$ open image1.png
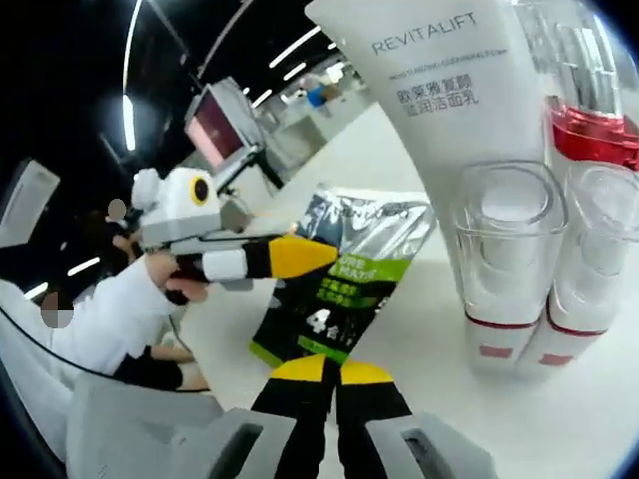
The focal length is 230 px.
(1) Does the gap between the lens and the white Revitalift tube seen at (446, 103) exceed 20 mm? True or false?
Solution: True
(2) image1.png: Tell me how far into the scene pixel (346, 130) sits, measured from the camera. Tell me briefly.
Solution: Around 717 mm.
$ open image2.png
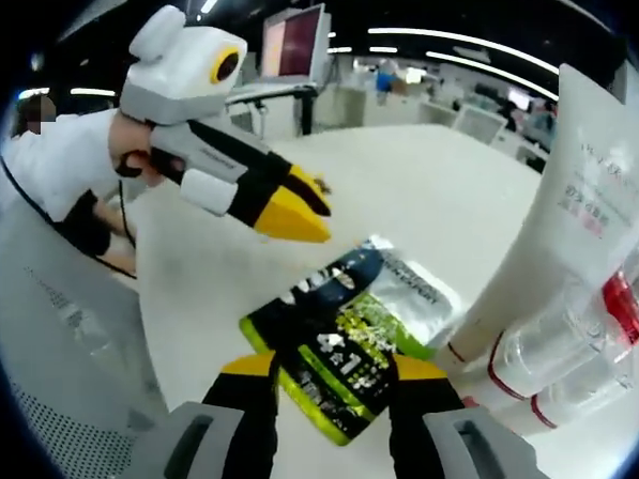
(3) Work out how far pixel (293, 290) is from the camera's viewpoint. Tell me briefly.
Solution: Estimated at 184 mm.
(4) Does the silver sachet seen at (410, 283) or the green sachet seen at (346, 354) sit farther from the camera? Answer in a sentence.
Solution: The silver sachet is further away.
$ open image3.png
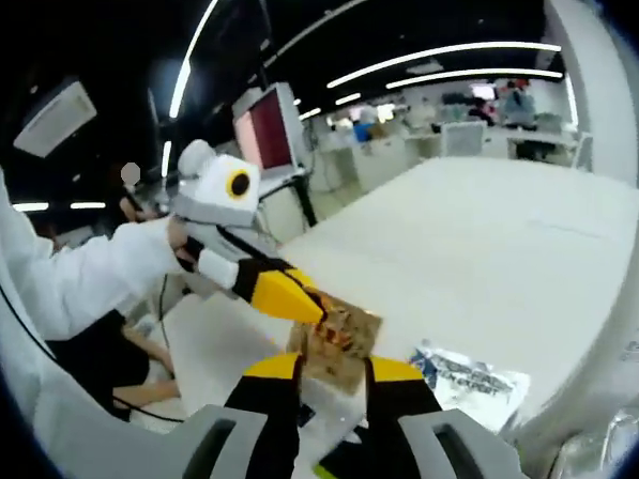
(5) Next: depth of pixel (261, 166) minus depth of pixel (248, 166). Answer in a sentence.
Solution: Pixel (261, 166) sits 503 mm further back.
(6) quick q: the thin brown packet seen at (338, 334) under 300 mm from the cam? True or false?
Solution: True
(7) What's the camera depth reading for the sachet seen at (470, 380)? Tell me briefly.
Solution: Close to 132 mm.
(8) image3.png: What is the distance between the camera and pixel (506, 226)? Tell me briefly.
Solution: Around 304 mm.
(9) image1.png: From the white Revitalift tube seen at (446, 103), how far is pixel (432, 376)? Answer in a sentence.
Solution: I get 147 mm.
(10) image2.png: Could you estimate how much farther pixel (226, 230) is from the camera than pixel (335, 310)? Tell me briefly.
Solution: By about 80 mm.
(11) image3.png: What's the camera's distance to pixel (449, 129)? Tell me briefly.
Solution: Depth: 1285 mm.
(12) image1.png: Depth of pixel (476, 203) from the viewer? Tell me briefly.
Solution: About 45 mm from the camera.
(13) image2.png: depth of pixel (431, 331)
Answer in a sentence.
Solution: That's 150 mm.
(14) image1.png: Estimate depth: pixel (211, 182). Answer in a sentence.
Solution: It's 204 mm away.
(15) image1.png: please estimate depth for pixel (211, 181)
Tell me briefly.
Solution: Around 205 mm.
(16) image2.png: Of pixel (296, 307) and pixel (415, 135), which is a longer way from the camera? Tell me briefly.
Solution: Farther: pixel (415, 135)
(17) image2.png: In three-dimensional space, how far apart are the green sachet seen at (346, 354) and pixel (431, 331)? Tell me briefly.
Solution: Straight line: 70 mm.
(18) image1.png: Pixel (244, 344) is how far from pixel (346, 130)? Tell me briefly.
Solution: 719 mm or so.
